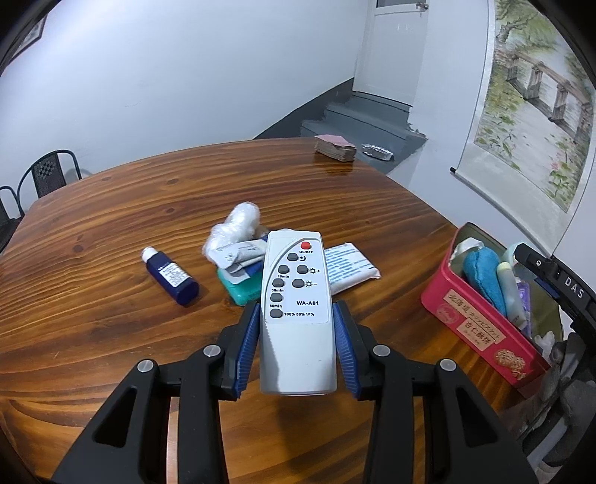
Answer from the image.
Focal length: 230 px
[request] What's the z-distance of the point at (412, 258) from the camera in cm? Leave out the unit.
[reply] 29.2
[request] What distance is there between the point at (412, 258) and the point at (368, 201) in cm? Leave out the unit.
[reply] 14.9
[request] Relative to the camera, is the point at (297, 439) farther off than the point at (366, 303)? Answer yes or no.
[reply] No
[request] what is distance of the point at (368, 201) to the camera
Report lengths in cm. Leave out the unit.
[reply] 39.8
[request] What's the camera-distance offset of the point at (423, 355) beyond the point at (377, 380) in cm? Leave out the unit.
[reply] 11.8
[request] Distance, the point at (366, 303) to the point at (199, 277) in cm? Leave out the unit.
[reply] 18.1
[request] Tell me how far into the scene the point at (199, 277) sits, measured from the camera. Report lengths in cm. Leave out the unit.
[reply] 23.1
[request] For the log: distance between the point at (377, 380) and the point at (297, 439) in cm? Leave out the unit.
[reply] 11.6
